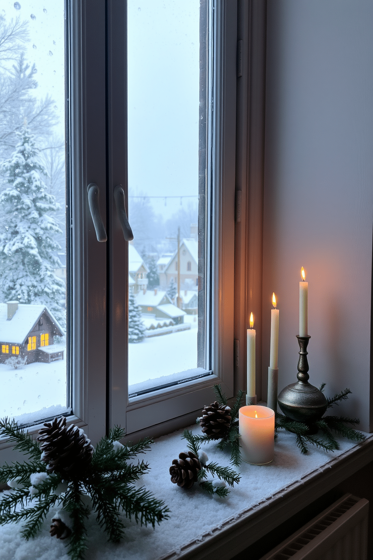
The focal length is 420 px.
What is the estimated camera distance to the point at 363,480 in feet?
3.66

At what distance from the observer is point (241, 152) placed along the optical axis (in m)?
1.20

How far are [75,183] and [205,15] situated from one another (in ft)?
2.11

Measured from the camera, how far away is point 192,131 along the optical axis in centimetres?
113

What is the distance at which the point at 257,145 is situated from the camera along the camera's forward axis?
4.00 ft

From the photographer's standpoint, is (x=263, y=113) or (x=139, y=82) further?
(x=263, y=113)

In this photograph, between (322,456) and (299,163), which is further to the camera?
(299,163)

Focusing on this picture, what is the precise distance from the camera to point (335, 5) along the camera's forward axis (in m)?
1.05

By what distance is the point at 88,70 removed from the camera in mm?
854

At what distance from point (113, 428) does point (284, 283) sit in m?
0.61

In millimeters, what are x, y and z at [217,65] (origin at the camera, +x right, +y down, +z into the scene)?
(85, -581, 1138)

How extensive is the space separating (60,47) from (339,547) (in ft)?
3.95

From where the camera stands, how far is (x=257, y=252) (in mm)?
1239

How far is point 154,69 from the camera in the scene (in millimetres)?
1015

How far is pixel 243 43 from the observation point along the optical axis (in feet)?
3.84

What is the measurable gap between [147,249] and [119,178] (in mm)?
190

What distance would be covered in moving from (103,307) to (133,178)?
12.3 inches

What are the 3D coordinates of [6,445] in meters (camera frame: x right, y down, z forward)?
(-0.33, 0.30, 0.76)

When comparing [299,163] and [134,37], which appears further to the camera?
[299,163]

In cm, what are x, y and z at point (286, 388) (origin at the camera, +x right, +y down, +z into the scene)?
(25, 27, 105)

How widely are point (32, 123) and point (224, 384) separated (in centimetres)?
82
